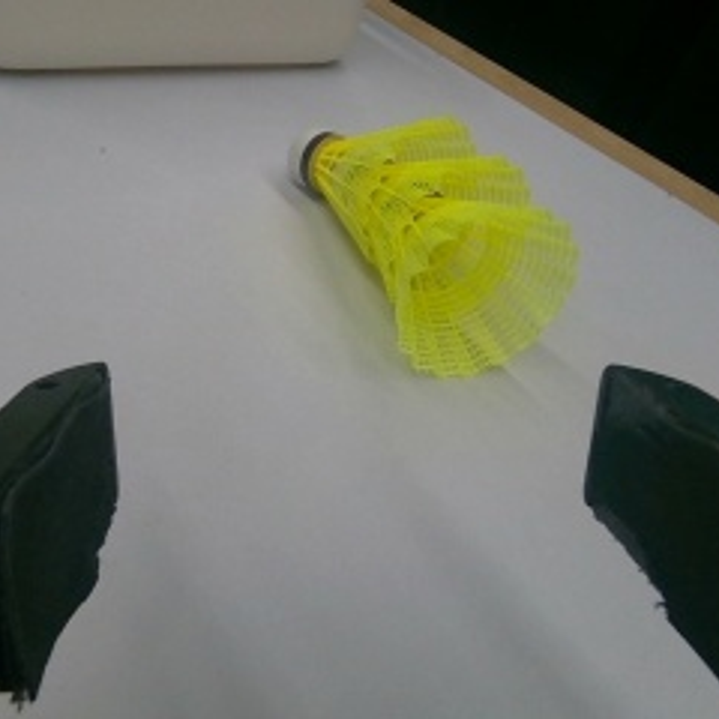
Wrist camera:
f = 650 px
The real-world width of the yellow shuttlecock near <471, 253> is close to 6cm.
